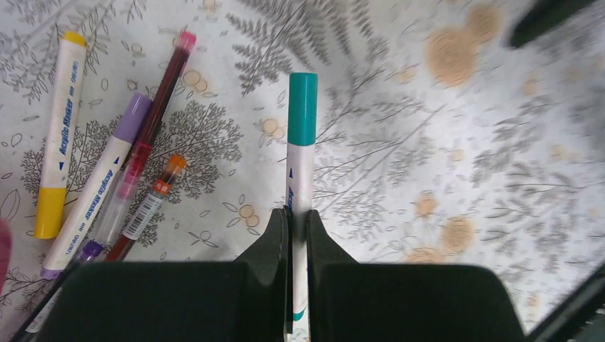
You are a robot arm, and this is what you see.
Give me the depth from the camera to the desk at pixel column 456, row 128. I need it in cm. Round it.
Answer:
24 centimeters.
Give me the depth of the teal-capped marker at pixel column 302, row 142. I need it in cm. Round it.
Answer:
13 centimeters.
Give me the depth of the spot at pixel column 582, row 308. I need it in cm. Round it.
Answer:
27 centimeters.
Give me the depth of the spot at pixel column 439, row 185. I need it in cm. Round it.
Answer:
24 centimeters.
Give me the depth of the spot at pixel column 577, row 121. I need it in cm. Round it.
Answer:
27 centimeters.
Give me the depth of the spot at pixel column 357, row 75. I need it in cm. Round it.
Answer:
23 centimeters.
